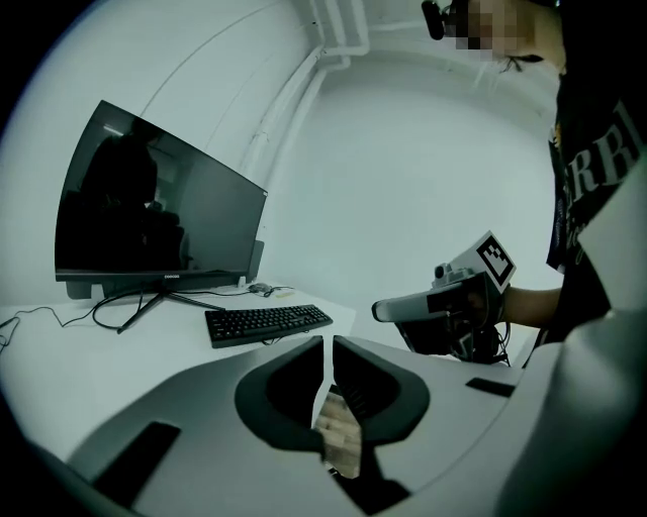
Seen from the camera, of point (x=295, y=302) and point (x=381, y=308) the further one is point (x=295, y=302).
The estimated distance from point (x=431, y=157) to point (x=295, y=302) is 1.29 metres.
The straight-line distance between point (x=392, y=194) and point (x=233, y=362) is 1.06 metres.
The scene depth at point (x=336, y=154) is 0.99 metres.
From the camera, point (x=448, y=273) is more distant than point (x=233, y=362) by 0.13 metres.
